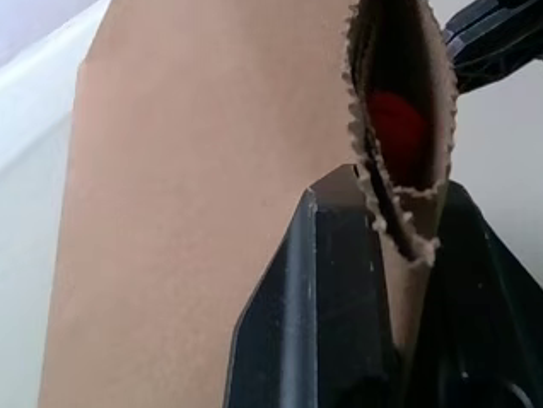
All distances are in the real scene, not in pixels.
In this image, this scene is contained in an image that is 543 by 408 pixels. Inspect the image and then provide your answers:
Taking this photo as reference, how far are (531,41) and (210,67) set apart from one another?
143mm

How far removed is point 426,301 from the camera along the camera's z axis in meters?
0.069

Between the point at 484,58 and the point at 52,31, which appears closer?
the point at 484,58

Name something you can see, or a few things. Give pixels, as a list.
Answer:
- red plush toy [398,128]

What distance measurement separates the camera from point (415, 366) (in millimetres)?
69

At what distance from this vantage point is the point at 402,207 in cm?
7.3

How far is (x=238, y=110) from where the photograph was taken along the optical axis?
0.130 metres

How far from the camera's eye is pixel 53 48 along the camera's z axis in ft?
1.206

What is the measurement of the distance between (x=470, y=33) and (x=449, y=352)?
0.191m

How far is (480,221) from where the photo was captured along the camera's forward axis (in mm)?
73

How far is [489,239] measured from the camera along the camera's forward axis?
72mm

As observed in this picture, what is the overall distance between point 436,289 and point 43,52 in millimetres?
339

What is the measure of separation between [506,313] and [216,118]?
8.7cm

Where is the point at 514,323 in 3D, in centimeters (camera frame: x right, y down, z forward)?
(2.4, 1.2, 6.4)

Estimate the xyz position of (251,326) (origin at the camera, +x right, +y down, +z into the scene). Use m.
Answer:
(-0.002, 0.012, 0.067)

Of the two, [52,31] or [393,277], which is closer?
[393,277]

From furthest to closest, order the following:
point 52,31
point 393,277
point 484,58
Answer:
point 52,31 > point 484,58 > point 393,277

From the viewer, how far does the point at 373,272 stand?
0.221ft
